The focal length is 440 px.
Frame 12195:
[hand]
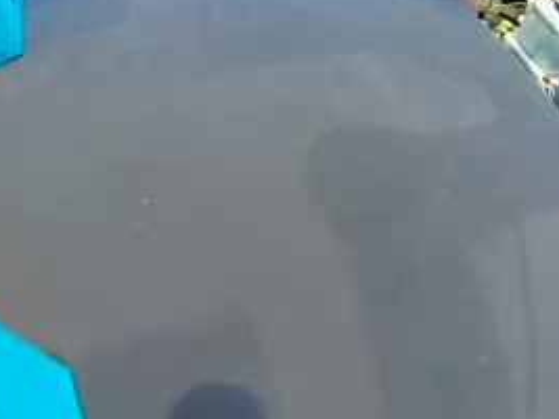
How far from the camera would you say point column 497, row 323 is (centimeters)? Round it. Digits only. 35
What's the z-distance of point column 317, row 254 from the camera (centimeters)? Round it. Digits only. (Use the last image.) 36
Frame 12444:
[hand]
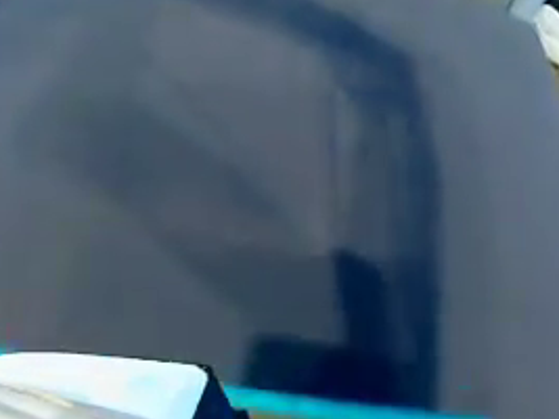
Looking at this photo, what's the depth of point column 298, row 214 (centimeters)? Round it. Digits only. 46
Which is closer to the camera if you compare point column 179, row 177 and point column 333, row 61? point column 179, row 177
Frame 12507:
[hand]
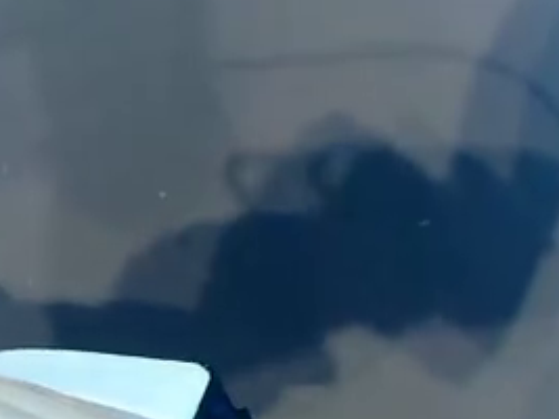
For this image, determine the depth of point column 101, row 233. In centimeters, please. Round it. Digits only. 26
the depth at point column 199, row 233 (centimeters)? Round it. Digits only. 26
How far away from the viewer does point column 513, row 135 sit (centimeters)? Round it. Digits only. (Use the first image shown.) 48
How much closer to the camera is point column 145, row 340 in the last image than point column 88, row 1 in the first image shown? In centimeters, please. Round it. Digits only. 29
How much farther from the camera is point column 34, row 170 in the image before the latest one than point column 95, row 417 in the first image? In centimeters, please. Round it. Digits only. 21
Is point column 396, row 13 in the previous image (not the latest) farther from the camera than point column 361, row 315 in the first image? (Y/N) Y
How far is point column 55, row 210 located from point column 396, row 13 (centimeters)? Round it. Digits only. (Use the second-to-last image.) 54
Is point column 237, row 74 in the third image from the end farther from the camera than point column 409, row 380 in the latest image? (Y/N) Y
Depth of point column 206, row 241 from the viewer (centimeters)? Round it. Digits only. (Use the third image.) 26
